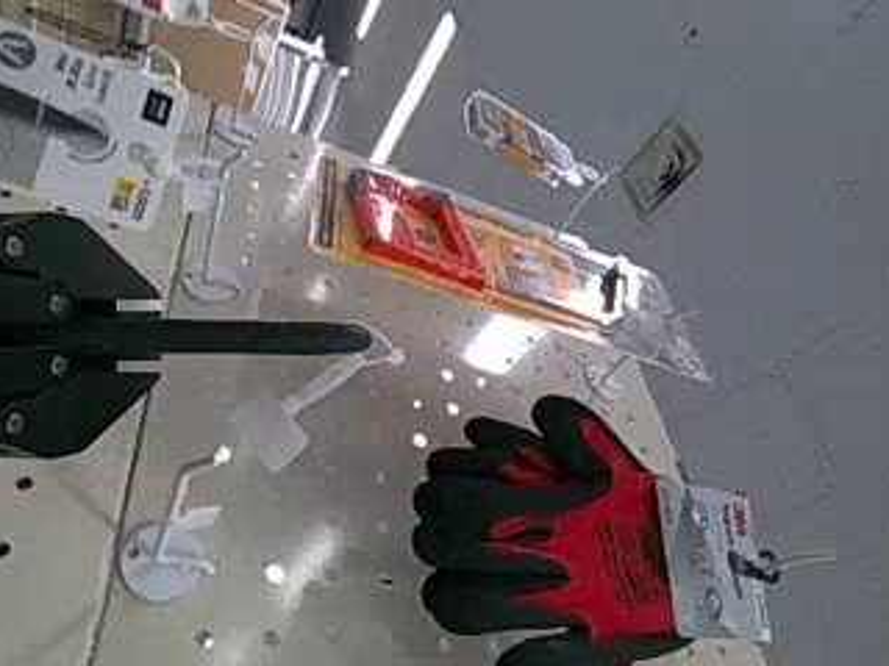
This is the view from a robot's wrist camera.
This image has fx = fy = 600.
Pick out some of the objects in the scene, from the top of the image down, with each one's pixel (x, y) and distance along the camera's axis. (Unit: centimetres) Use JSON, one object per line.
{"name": "red tool in packaging", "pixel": [418, 228], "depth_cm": 36.2}
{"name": "white plastic hook", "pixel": [209, 281], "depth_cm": 36.4}
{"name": "white plastic hook", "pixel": [607, 387], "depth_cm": 50.5}
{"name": "red and black glove", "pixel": [520, 528], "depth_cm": 23.9}
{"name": "white plastic hook", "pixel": [162, 561], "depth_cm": 25.4}

